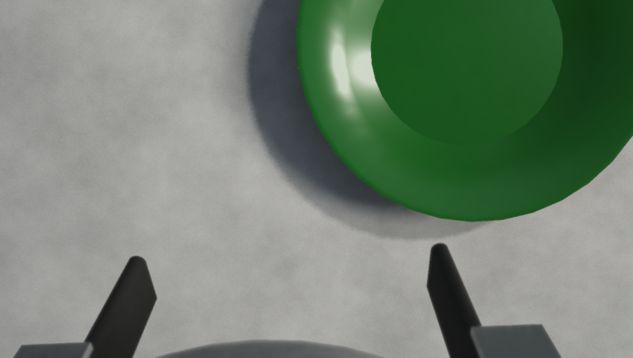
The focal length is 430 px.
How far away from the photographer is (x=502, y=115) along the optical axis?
0.255 m

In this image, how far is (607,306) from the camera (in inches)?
10.45

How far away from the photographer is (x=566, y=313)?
266mm

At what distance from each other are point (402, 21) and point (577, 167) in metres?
0.128

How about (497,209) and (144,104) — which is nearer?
(497,209)

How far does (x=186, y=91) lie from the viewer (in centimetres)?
26.0

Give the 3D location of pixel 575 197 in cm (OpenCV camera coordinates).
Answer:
(15.6, 1.1, 26.2)

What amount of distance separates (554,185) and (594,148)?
1.18 inches

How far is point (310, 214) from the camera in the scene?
0.864 feet

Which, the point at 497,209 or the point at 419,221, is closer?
the point at 497,209

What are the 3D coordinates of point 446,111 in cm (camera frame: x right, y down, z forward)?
(7.7, -4.0, 25.5)

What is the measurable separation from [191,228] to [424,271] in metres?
0.144

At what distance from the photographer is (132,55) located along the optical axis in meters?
0.259

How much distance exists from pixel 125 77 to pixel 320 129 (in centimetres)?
12.4

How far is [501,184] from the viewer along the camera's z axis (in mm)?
246

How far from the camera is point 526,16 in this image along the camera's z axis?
252 millimetres
